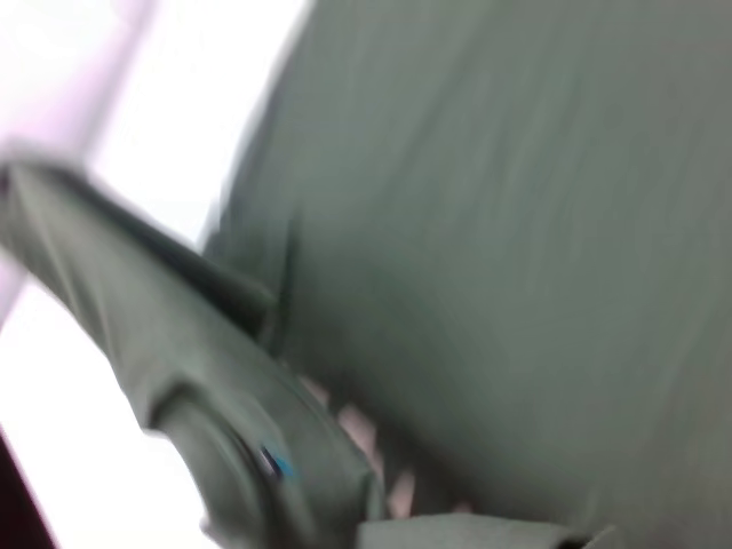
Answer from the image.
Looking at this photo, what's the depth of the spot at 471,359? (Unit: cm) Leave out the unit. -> 35.0
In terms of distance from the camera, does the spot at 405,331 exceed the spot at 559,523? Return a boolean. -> True
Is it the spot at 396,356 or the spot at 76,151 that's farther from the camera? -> spot at 76,151
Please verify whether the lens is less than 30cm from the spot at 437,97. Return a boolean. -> False
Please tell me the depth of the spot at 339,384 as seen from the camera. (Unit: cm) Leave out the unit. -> 40.8
